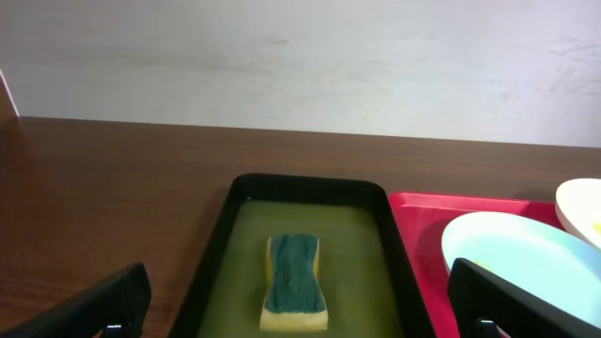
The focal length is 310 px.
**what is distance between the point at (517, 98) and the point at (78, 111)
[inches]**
Roughly 34.3 inches

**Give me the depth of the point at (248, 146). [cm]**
Roughly 54.9 centimeters

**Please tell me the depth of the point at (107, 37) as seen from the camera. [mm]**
Roughly 533 millimeters

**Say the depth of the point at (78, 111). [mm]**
Roughly 603 millimeters

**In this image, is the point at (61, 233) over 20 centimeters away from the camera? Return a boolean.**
True

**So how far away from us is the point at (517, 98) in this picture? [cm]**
Roughly 59.2 centimeters

